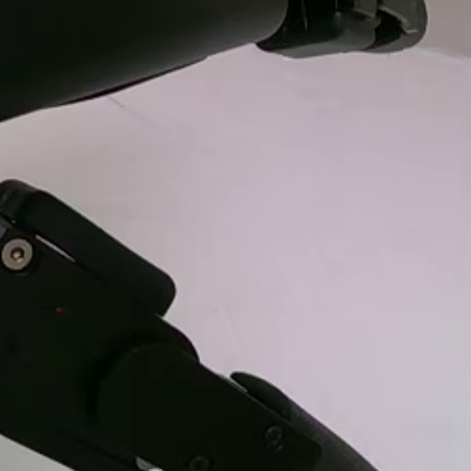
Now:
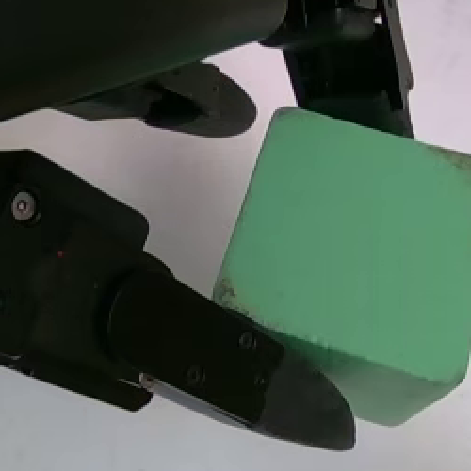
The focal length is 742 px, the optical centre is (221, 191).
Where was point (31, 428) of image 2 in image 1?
out of view
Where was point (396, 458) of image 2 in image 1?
out of view
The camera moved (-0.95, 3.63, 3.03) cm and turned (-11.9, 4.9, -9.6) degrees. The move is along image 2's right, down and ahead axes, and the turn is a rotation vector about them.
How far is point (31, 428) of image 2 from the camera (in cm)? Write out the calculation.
Match in image 1: out of view, so can't triangulate
Depth by eye ≈ 17.1 cm
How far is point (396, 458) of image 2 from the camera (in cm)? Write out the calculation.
Match in image 1: out of view, so can't triangulate
Depth by eye ≈ 19.3 cm
